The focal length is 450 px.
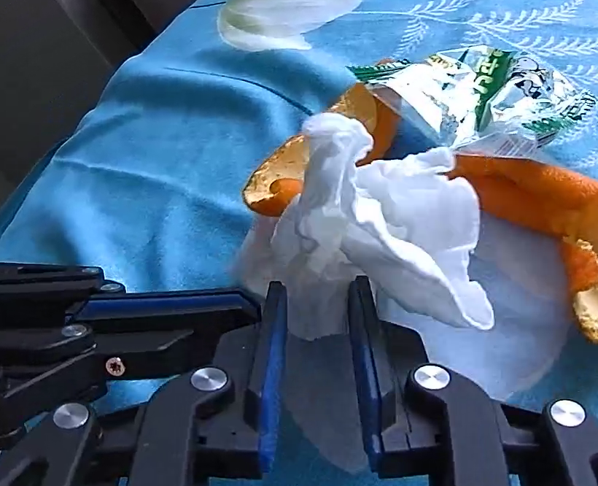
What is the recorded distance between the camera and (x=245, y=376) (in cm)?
8.7

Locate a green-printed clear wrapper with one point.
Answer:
[492, 96]

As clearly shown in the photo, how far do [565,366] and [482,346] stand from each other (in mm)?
25

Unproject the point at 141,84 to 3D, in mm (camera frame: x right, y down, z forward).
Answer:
(-123, -120, 316)

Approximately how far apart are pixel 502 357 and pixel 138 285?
0.156m

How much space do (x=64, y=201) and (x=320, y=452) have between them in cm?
24.4

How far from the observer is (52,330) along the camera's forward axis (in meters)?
0.101

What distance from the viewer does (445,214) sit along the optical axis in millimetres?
112

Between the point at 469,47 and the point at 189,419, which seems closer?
the point at 189,419

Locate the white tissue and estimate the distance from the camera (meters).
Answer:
(383, 220), 0.114 meters

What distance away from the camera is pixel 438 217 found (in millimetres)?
112

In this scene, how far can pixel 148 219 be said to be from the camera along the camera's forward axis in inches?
8.81

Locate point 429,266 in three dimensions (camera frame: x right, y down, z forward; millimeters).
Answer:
(31, 6, 103)

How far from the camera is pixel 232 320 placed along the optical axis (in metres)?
0.121

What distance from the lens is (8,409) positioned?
0.256 feet

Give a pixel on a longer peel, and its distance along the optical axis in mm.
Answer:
(587,228), 103 mm

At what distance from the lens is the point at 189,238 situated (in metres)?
0.200

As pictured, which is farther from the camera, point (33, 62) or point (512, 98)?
point (33, 62)

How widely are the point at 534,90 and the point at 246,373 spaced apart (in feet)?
0.382

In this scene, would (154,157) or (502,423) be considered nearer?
(502,423)
